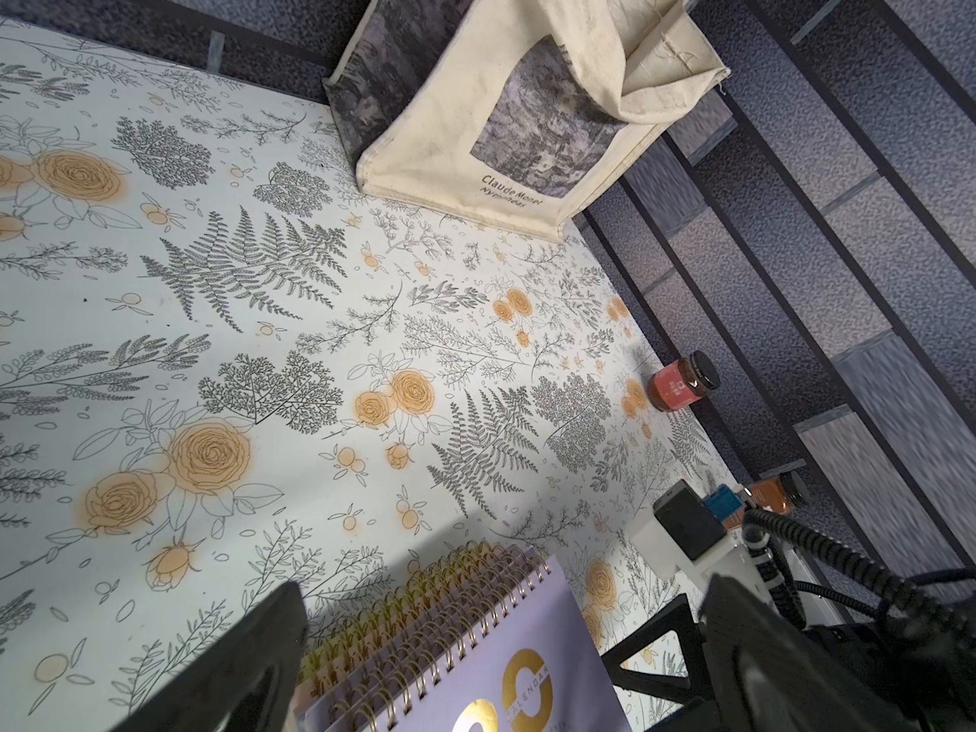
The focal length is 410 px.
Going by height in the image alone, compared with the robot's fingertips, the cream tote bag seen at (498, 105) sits higher.
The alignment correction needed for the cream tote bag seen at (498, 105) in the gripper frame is 0.004 m left and 0.119 m up.
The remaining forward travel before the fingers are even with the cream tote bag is 0.434 m.
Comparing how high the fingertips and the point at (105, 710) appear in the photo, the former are higher.
